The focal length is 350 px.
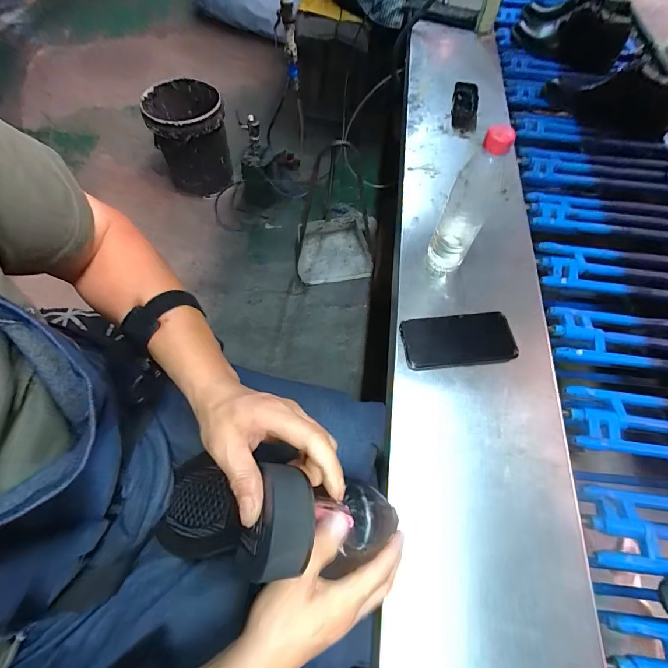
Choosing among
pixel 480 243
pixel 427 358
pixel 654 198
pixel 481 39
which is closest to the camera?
pixel 427 358

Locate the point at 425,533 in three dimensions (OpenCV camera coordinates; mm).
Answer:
(107, 235, 416)

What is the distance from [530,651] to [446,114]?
0.98 m

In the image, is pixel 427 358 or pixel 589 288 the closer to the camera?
pixel 427 358

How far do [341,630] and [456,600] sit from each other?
180mm

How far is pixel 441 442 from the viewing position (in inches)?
18.59

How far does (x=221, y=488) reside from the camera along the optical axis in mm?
372

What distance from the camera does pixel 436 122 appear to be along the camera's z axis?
844mm

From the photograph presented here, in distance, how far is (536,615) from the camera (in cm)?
38.6

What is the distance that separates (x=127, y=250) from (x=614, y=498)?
2.219ft

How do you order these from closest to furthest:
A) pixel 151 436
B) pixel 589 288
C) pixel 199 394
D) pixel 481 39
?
pixel 199 394
pixel 151 436
pixel 589 288
pixel 481 39

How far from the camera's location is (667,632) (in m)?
0.42

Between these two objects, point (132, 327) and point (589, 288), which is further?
point (589, 288)

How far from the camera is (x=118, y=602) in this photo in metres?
0.33

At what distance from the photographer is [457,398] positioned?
497 mm

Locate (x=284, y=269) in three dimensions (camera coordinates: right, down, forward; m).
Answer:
(-0.223, -0.294, 1.602)

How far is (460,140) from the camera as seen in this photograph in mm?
810

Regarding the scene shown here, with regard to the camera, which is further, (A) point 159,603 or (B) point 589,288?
(B) point 589,288

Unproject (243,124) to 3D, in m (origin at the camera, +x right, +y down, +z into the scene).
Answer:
(-0.411, -0.956, 1.615)

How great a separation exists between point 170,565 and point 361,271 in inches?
55.19

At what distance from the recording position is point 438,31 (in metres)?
1.08

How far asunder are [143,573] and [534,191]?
915 millimetres

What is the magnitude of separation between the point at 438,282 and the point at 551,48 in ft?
3.33
